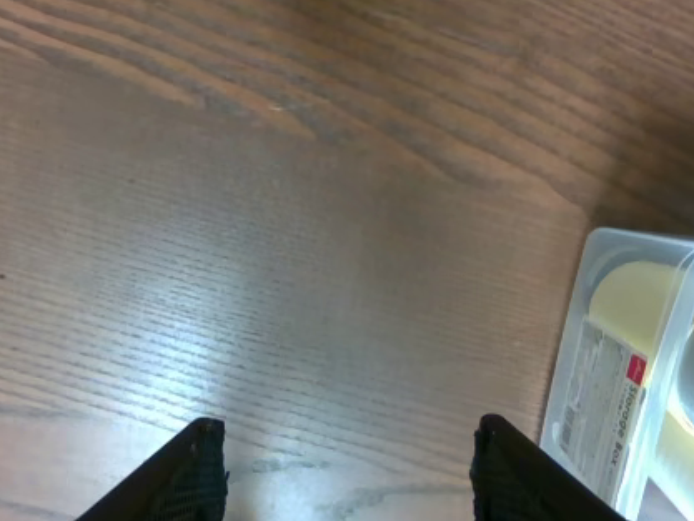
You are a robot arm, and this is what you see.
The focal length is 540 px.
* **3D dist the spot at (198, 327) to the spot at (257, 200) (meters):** 0.077
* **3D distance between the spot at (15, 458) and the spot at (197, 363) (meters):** 0.115
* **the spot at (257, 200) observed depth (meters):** 0.285
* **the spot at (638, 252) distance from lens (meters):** 0.272
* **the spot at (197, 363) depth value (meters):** 0.301
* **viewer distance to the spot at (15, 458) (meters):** 0.299
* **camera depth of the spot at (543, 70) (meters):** 0.290
